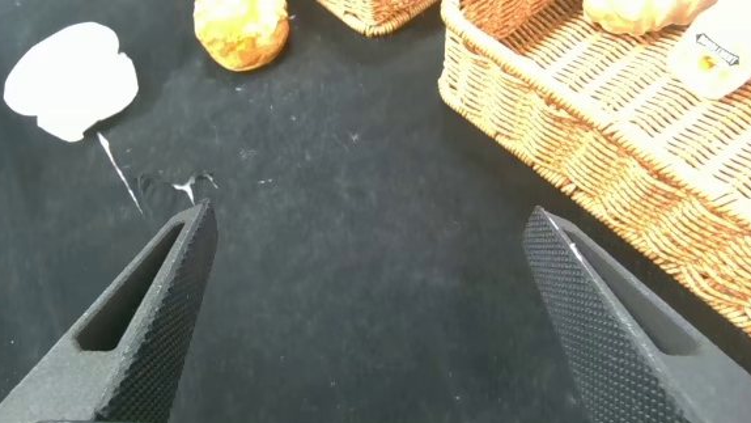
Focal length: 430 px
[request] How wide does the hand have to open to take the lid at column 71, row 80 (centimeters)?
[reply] 9.3 cm.
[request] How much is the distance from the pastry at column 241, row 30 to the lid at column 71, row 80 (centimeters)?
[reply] 14.9 cm.
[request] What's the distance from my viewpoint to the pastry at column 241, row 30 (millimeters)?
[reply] 338 mm.
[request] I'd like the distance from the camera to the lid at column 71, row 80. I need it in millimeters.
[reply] 351 mm.
